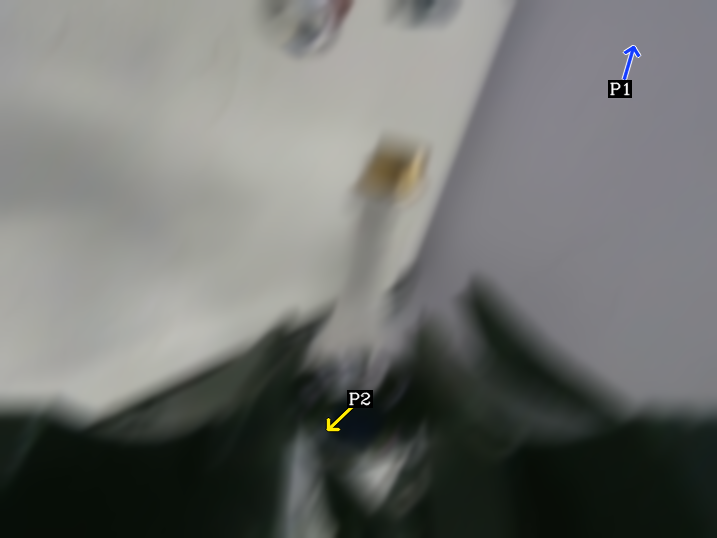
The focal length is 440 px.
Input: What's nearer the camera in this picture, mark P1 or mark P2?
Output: Pretty sure it's mark P2.
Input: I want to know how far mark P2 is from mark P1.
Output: About 697 millimeters.
